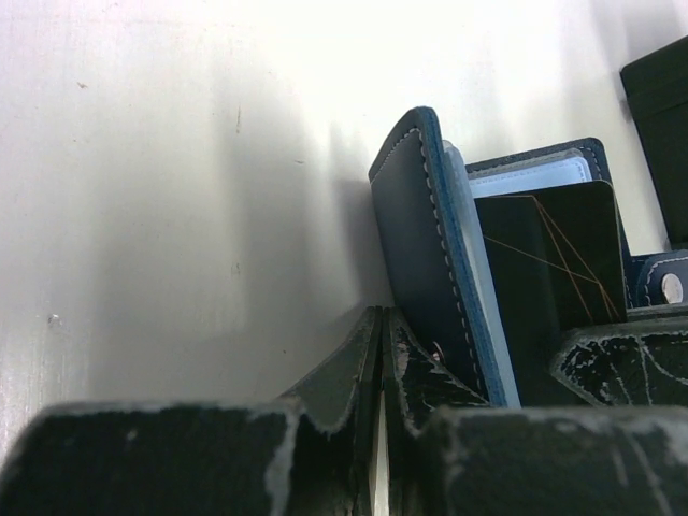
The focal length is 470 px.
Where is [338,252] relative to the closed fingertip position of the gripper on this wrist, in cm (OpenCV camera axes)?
(-1.4, -2.1, 0.0)

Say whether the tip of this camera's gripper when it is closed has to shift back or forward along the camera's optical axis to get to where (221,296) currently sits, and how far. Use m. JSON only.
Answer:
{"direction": "back", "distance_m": 0.019}

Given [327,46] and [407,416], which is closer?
[407,416]

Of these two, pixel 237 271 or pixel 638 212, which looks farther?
pixel 638 212

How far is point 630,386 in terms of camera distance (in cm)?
9.2

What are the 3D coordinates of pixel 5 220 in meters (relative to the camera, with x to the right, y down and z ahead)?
(-0.074, -0.008, 0.109)

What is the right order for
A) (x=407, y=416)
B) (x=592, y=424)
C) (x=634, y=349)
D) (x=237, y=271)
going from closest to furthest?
1. (x=592, y=424)
2. (x=407, y=416)
3. (x=634, y=349)
4. (x=237, y=271)

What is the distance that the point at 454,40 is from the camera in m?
0.188

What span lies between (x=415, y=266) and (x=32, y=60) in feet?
0.337

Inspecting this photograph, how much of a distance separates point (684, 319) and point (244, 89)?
12.8 cm

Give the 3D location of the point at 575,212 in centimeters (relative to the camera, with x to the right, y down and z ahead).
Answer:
(5.1, -1.0, 9.9)

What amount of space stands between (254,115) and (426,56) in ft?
0.258

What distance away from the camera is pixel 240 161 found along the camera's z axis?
137mm

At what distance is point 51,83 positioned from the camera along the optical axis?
0.117 meters

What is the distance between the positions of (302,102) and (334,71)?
0.060 feet

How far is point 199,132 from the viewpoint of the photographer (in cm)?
13.2

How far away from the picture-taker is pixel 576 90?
0.229m

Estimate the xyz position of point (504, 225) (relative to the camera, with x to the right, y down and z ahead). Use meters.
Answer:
(0.037, -0.008, 0.105)

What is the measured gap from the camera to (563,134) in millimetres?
219

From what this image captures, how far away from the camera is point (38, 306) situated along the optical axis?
110 mm

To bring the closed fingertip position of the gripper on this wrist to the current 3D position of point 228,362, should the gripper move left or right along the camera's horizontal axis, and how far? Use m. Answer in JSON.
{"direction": "left", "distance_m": 0.043}

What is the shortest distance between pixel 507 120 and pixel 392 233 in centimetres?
10.8

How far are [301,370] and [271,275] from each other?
29 mm

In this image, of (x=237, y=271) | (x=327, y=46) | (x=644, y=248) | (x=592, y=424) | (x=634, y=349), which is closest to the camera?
(x=592, y=424)

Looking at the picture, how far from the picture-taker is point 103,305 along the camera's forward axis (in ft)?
0.381

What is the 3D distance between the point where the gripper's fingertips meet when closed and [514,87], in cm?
12.9

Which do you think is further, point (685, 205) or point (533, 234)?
point (685, 205)
